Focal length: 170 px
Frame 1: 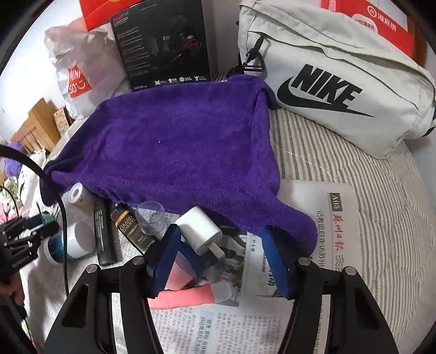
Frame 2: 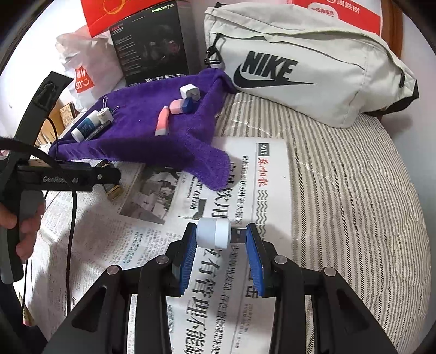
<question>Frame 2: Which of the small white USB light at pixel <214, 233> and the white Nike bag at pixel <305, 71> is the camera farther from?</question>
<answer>The white Nike bag</answer>
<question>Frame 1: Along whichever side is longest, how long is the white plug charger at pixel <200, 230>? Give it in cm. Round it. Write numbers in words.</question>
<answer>Four centimetres</answer>
